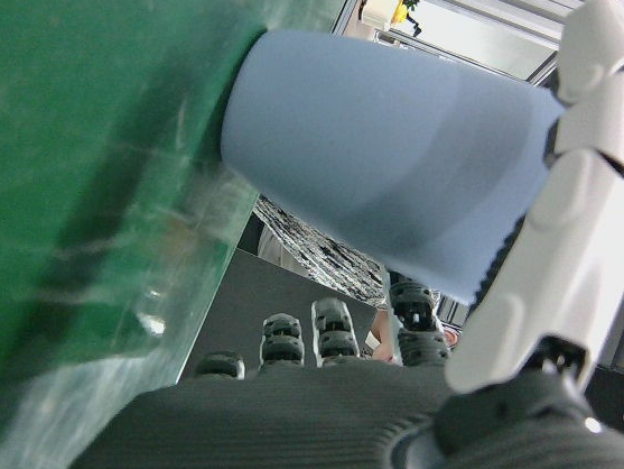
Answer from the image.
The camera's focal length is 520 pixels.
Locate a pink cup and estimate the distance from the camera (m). Not in frame.
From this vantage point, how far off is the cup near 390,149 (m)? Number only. 0.143
